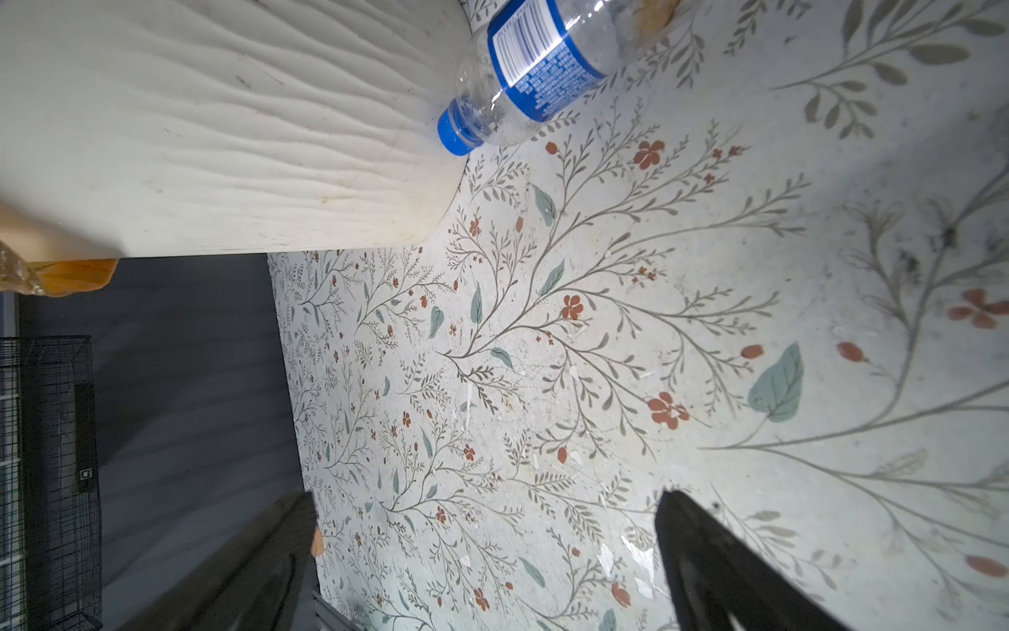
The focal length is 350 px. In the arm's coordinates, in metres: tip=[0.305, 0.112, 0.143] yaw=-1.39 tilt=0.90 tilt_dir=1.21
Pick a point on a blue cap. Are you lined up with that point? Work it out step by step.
Blue cap: at (460, 141)
Going straight down, the gripper lands at: (669, 399)
Gap right in the picture ≈ -0.122 m
Gap up in the picture ≈ 0.147 m
Picture right, in the arm's axes = (cos(yaw), sin(yaw)) = (cos(-1.39), sin(-1.39)) = (0.180, -0.984)
Picture up, in the arm's axes = (-sin(yaw), cos(yaw)) = (0.984, 0.180)
Move = gap right × picture right + gap up × picture up = -0.122 × (0.180, -0.984) + 0.147 × (0.984, 0.180) = (0.123, 0.147) m
Goal = tip + move = (0.305, 0.112) + (0.123, 0.147) = (0.428, 0.259) m
Length of the move = √(0.123² + 0.147²) = 0.192 m
Lined up (within 0.02 m)? 0.192 ≥ 0.02, so no
